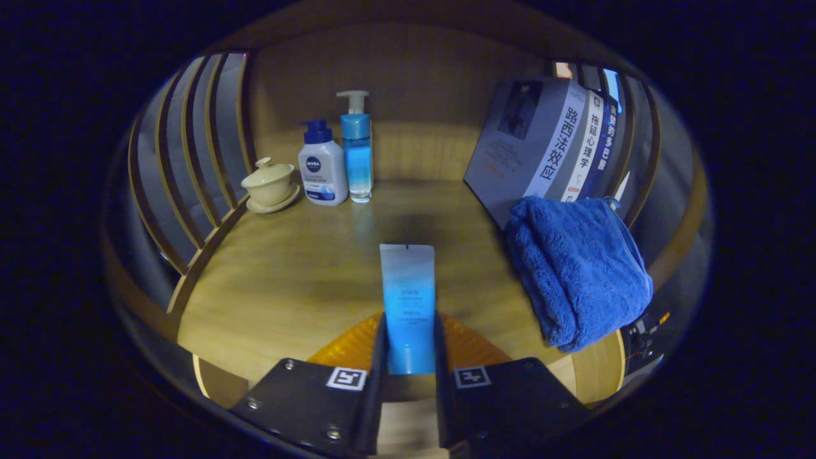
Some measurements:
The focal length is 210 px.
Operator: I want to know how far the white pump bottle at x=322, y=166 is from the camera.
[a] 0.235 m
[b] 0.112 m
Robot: [a]
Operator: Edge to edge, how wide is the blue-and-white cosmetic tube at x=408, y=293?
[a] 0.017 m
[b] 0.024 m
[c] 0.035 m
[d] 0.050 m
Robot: [c]
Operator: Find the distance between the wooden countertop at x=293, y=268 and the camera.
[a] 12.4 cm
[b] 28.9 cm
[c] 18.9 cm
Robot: [c]
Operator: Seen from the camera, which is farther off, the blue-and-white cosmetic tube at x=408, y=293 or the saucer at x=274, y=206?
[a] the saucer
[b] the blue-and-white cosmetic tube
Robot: [a]
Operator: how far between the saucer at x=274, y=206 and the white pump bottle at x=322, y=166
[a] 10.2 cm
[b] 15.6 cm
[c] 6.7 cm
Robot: [a]
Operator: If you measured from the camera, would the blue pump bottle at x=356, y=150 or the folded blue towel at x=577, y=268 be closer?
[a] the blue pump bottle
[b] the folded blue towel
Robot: [b]
